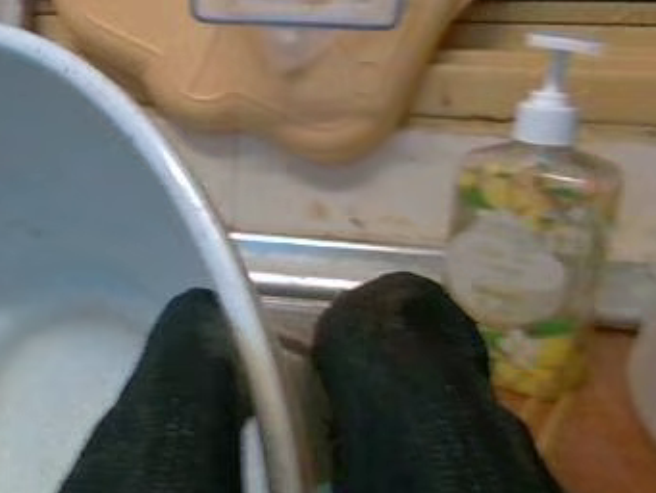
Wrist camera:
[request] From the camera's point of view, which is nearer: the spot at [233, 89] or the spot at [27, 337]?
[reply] the spot at [27, 337]
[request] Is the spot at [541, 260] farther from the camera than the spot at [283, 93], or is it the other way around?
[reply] the spot at [283, 93]
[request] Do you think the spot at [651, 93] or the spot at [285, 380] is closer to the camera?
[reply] the spot at [285, 380]
